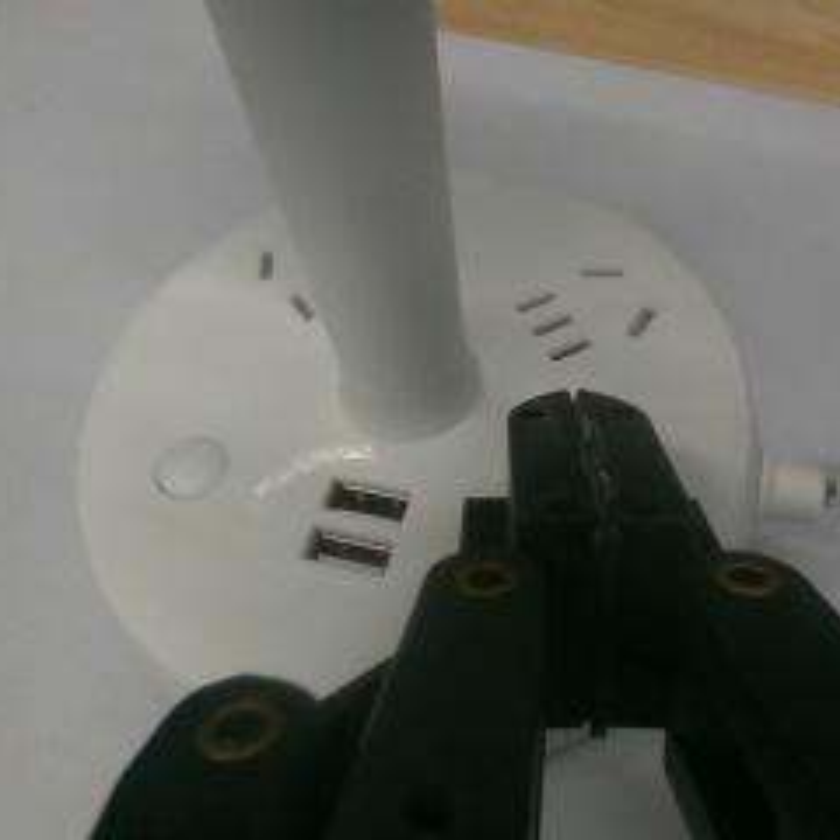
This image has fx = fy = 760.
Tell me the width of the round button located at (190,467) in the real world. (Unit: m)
About 0.012 metres.
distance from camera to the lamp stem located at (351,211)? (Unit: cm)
About 9.0 centimetres.
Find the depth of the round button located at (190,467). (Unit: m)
I'd estimate 0.124 metres.
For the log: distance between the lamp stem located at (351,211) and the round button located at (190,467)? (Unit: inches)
It comes to 2.3 inches.
